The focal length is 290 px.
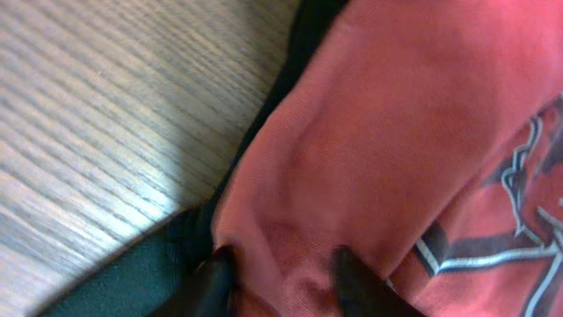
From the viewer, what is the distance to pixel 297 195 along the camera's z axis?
9.2 cm

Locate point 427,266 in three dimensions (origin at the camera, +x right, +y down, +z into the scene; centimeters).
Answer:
(4.6, 3.4, 9.0)

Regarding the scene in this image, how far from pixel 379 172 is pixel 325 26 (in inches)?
2.02

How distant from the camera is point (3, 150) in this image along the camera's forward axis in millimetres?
101

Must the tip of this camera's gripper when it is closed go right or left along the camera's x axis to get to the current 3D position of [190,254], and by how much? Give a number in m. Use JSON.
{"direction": "left", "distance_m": 0.032}

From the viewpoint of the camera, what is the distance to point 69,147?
0.337ft

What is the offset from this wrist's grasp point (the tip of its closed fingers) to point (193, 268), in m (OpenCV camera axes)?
(-0.031, 0.006, 0.007)

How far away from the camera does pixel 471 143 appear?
0.09 metres

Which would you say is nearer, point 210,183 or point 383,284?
point 383,284

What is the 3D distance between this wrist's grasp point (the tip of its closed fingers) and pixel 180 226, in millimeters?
38

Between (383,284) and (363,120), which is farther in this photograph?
(363,120)

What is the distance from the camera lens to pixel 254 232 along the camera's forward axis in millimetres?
88

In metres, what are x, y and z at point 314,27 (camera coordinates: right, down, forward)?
(0.011, -0.045, 0.098)

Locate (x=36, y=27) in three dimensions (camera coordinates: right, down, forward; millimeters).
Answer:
(-86, -45, 98)

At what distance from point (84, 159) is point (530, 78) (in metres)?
0.16

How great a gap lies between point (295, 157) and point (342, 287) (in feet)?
0.13

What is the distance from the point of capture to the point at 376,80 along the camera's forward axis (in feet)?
0.31

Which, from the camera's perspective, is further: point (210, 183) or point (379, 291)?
point (210, 183)

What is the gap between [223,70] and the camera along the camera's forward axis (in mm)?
105

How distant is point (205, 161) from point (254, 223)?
0.110 feet

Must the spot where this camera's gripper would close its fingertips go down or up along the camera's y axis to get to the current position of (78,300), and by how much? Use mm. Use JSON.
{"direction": "down", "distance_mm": 18}

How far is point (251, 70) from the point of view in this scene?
0.11 meters

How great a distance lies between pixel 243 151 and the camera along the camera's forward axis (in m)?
0.11

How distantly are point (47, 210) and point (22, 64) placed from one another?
52mm

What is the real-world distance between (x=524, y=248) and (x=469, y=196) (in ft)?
0.09
